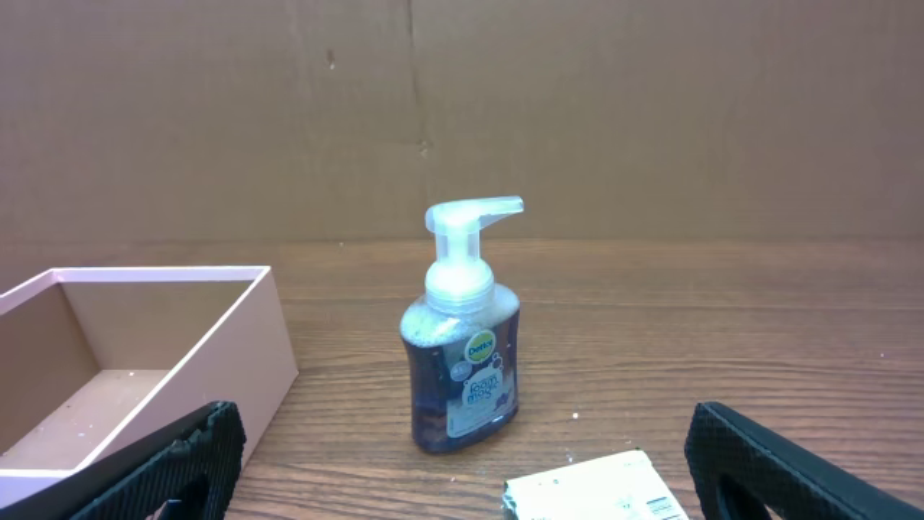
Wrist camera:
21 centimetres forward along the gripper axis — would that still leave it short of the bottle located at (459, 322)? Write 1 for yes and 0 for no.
0
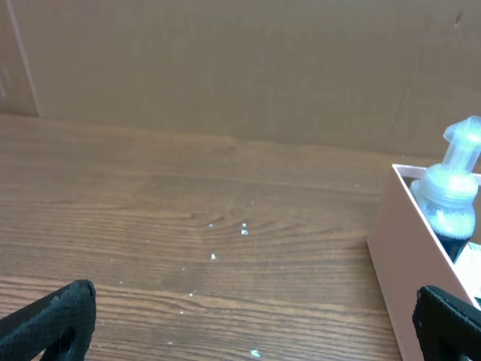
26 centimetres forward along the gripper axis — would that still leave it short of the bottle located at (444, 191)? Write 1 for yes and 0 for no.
0
